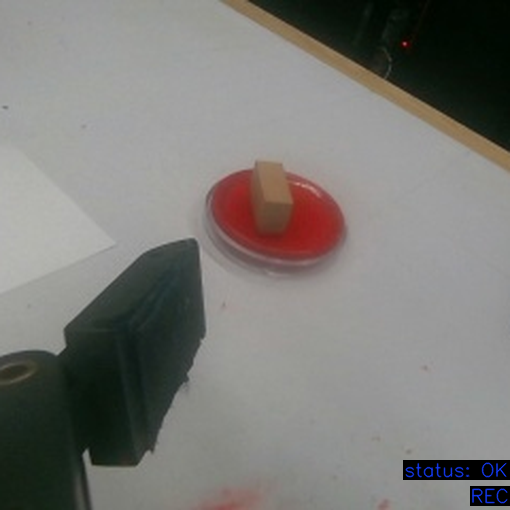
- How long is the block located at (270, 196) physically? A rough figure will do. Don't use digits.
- four centimetres
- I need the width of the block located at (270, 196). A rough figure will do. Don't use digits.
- two centimetres
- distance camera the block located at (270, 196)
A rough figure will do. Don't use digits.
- twenty-three centimetres
